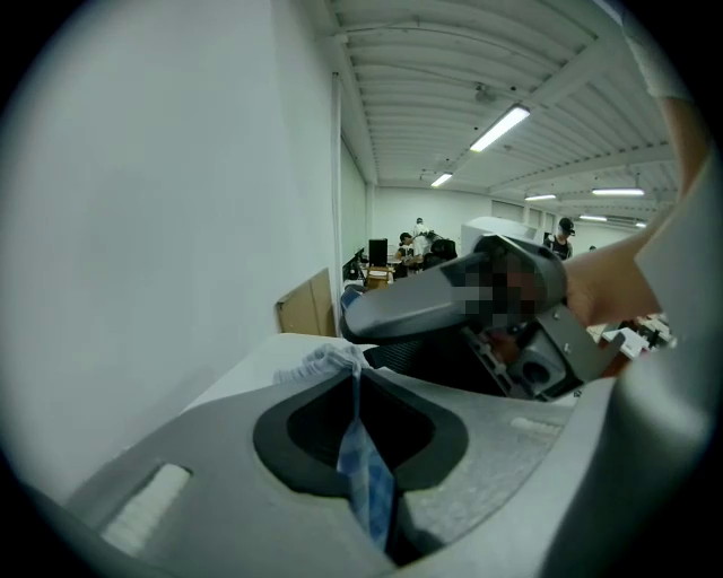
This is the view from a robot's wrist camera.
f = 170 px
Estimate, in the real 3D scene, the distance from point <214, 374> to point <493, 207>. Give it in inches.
237.7 in
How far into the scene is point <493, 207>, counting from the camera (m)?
3.851 m
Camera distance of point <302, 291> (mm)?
802 mm
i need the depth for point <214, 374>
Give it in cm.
33.5 cm
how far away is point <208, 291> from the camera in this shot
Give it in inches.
13.4 in
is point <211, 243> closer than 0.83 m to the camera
yep
